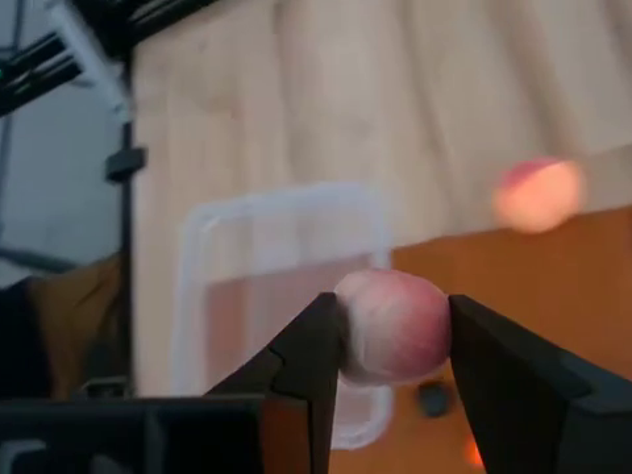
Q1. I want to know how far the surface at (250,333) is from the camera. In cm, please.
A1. Depth: 38.0 centimetres.

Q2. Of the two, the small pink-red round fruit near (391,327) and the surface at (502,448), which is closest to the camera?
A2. The surface at (502,448) is closer.

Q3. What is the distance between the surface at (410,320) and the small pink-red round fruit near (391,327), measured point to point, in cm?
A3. Looks like 0.5 centimetres.

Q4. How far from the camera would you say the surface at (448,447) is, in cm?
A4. It's 28.5 centimetres away.

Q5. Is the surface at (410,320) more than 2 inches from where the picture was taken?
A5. Yep

